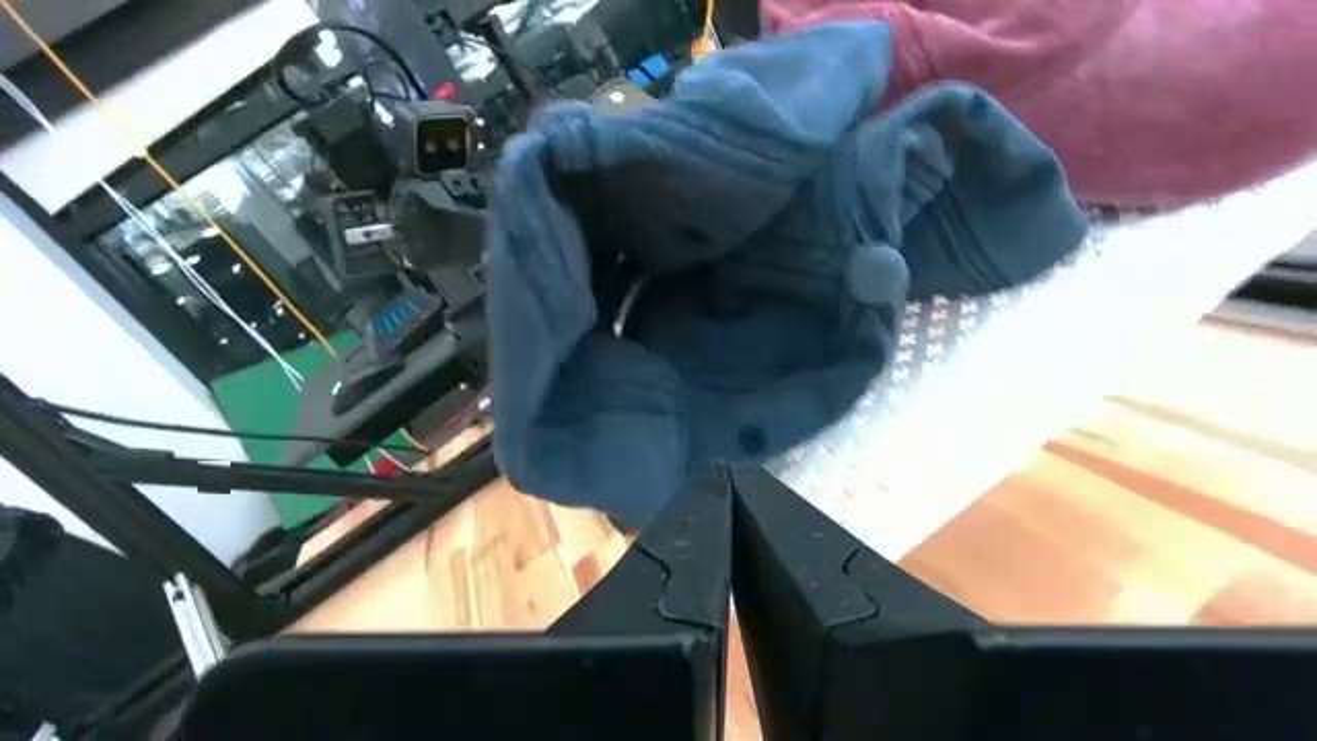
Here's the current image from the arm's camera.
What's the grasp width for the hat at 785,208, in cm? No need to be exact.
11
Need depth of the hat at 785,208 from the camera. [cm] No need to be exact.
19
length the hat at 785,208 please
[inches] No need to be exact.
7
